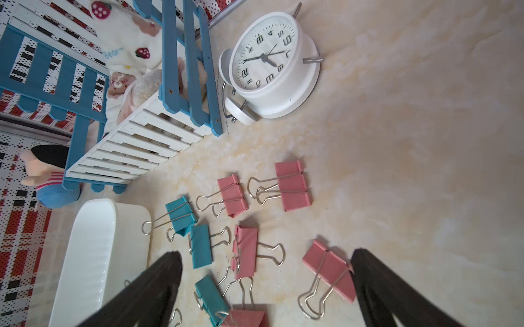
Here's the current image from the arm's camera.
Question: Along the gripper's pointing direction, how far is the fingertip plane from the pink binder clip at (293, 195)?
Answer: 10.9 centimeters

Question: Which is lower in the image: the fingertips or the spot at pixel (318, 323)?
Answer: The spot at pixel (318, 323)

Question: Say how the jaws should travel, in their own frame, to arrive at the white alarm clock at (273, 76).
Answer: Right 1.0 centimeters, up 7.5 centimeters, forward 17.0 centimeters

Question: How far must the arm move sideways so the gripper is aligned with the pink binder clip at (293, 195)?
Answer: Right 3.3 centimeters

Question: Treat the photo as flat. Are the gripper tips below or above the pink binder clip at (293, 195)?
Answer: Below

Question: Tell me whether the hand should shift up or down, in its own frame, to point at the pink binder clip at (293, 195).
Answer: Down

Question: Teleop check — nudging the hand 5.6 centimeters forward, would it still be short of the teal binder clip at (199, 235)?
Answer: Yes

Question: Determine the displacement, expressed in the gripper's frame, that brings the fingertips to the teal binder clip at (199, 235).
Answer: Left 9.1 centimeters, down 11.3 centimeters, forward 12.2 centimeters

